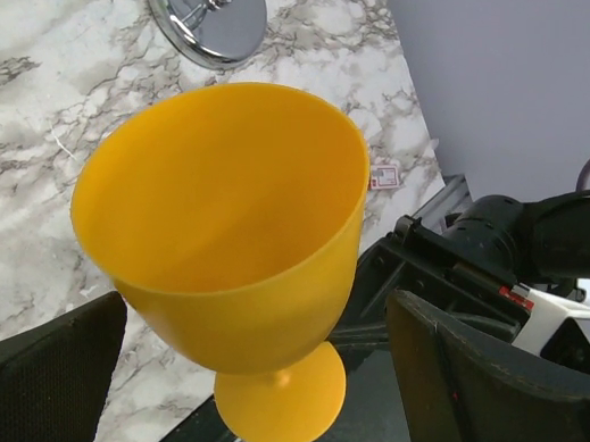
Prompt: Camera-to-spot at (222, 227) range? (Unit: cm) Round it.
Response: Approx. 18 cm

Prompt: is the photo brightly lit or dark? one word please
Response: bright

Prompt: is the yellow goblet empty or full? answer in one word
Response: empty

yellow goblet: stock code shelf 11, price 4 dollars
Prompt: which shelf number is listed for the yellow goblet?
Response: shelf 11

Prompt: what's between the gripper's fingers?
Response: a yellow plastic-looking goblet

